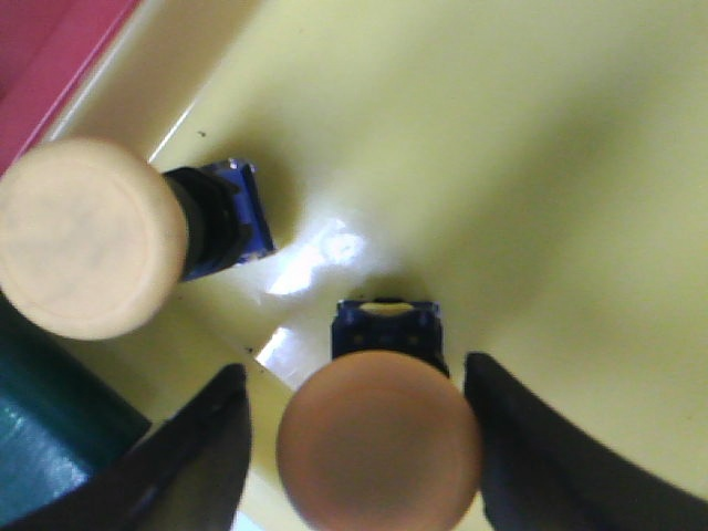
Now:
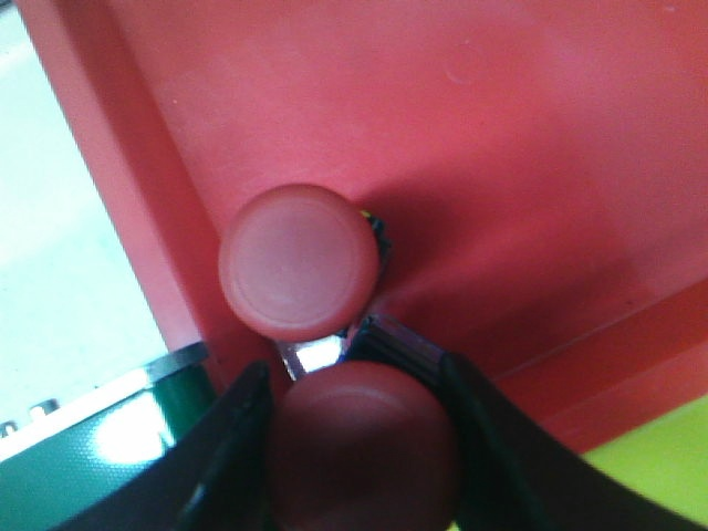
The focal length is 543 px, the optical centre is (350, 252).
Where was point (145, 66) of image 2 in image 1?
out of view
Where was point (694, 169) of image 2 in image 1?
out of view
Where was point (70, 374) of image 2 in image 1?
out of view
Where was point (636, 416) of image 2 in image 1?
out of view
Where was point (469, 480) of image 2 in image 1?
on the gripper
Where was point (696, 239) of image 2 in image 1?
out of view
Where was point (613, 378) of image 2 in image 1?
out of view
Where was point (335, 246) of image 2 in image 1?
out of view
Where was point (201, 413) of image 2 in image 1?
on the gripper
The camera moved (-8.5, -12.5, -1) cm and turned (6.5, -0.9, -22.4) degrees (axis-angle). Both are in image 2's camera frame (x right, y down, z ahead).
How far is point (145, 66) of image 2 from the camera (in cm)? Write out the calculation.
Same point in image 1: out of view, so can't triangulate
Depth ≈ 21.9 cm
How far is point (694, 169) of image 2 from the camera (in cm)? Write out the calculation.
Same point in image 1: out of view, so can't triangulate
Depth ≈ 19.2 cm
